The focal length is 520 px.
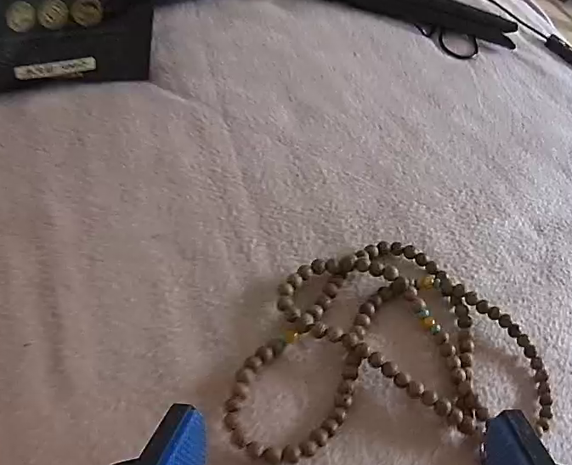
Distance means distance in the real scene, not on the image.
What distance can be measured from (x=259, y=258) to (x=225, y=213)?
29 millimetres

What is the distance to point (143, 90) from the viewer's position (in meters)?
0.292

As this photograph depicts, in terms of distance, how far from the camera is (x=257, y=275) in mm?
225

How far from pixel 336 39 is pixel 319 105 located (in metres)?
0.090

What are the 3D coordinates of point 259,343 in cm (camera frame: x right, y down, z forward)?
(-1.1, 4.3, 20.5)

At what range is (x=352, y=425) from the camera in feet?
0.619

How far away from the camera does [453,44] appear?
1.360 feet

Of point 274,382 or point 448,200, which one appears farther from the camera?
point 448,200

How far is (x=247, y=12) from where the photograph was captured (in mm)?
375

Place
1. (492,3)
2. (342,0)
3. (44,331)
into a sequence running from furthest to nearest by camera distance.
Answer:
1. (492,3)
2. (342,0)
3. (44,331)

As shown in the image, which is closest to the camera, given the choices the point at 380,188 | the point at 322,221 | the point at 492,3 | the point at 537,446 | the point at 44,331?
the point at 537,446

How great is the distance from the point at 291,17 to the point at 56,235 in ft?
0.837

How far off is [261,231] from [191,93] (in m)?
0.110

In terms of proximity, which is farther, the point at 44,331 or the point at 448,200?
the point at 448,200

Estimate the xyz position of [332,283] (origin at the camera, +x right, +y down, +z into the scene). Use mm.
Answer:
(20, 22, 227)

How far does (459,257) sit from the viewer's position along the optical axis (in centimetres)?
25.4

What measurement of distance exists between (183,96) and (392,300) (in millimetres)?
167

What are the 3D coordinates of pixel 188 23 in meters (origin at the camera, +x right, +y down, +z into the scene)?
(-0.072, -0.149, 0.350)

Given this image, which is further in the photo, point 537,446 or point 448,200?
point 448,200

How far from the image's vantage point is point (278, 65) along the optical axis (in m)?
0.332

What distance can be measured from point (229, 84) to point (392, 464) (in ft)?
0.761

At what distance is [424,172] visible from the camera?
29.1cm

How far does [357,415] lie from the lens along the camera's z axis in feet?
0.630
